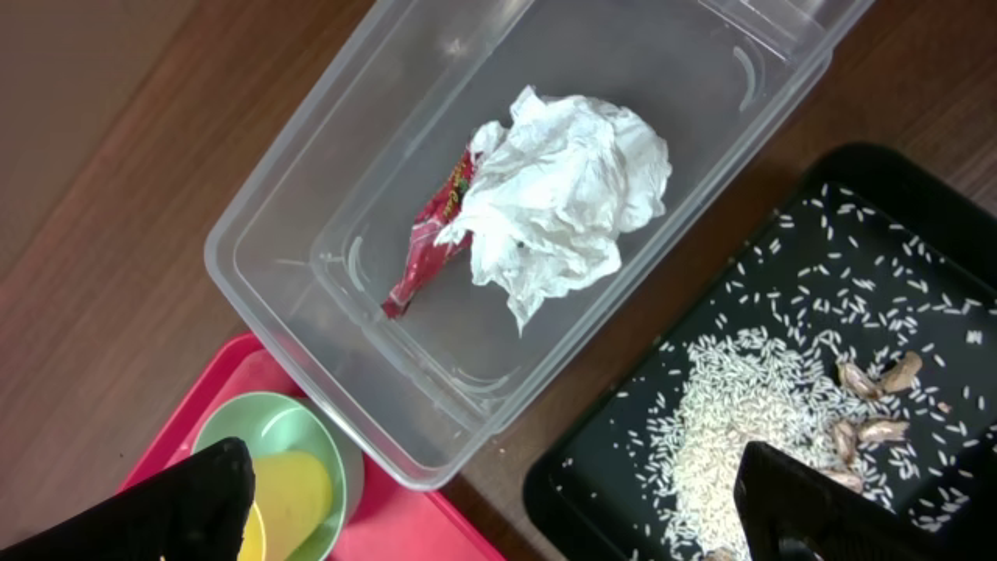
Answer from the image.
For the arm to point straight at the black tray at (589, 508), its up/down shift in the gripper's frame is 0.189 metres down.
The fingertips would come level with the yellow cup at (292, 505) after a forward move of 0.142 metres.
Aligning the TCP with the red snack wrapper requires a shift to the left.
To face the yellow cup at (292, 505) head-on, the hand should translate 0.120 metres to the left and 0.174 metres down.
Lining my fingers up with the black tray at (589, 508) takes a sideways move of 0.059 metres to the right.
